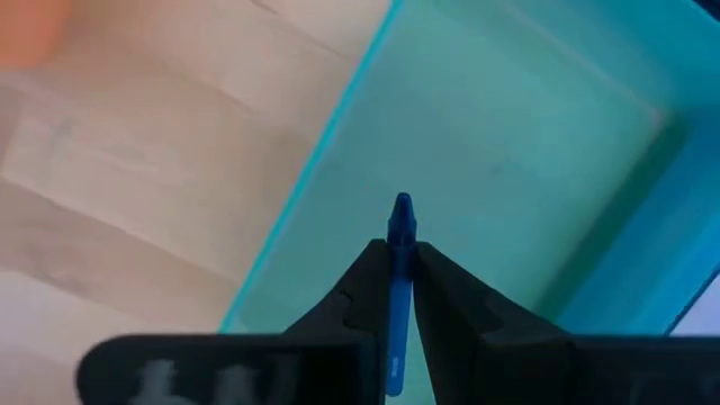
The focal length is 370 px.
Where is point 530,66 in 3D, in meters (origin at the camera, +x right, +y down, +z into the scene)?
(0.097, -0.076, 0.207)

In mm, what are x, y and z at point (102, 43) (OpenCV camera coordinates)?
(-129, -79, 182)

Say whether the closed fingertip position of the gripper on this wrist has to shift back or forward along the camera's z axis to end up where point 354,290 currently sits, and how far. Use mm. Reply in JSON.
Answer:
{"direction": "back", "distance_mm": 34}

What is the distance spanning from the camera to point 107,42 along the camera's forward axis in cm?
18.2

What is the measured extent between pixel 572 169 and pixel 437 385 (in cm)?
18.9

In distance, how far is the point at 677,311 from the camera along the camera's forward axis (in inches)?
7.81

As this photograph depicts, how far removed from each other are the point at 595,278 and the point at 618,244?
0.025 m

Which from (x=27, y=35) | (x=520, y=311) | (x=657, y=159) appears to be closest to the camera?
(x=520, y=311)

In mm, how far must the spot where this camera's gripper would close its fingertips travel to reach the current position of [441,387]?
40

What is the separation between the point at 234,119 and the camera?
0.648 feet

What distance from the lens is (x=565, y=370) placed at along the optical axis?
0.037 meters

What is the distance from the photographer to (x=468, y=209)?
0.723 ft

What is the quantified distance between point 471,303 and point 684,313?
0.694ft

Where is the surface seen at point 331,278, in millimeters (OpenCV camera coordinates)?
(-17, 48, 223)

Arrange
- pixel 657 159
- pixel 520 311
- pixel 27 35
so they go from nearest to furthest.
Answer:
pixel 520 311
pixel 27 35
pixel 657 159

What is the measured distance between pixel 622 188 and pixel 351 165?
167 millimetres

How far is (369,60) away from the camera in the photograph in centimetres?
19.9

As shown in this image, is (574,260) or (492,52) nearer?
(492,52)

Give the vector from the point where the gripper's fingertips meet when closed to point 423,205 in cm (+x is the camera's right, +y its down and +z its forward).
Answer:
(2.7, -1.5, 11.0)

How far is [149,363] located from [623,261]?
0.255 metres

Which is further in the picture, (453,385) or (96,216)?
(96,216)

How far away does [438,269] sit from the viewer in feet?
0.286

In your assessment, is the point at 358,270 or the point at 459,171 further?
the point at 459,171

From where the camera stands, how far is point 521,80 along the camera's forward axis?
208 mm

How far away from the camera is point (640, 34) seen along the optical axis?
0.675 ft

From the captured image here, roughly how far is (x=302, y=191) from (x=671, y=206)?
0.697 feet

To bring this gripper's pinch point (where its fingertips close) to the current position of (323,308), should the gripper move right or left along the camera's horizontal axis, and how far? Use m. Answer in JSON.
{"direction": "left", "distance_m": 0.017}
